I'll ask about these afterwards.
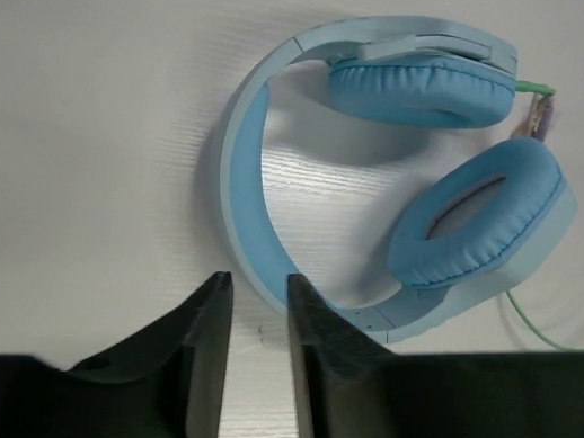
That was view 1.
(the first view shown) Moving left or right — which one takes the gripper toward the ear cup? Right
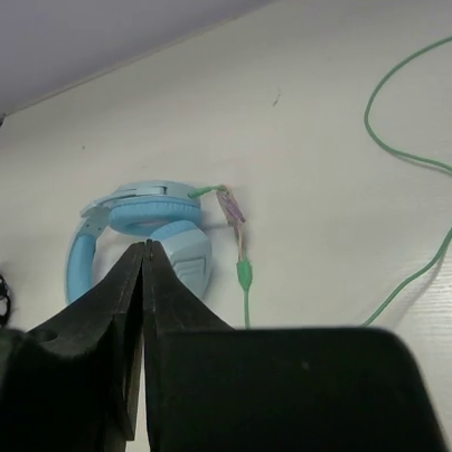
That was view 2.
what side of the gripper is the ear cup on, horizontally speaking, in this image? Left
